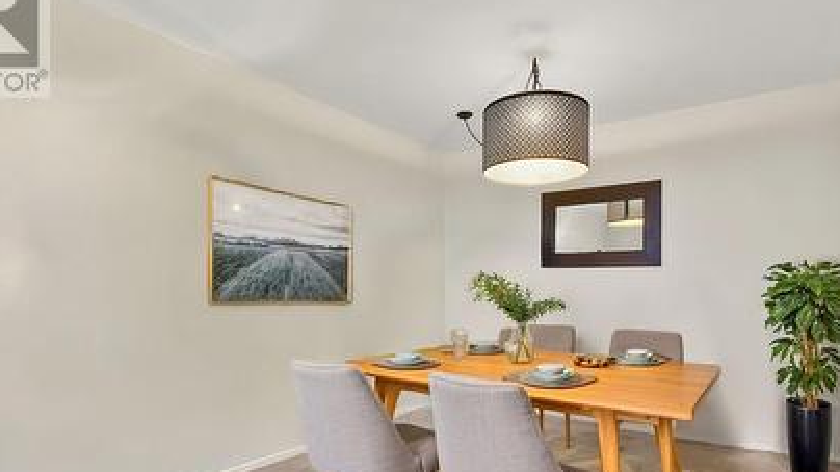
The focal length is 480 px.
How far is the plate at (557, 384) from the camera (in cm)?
176.6
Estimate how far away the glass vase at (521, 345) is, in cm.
228.3
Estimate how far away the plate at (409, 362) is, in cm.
219.7
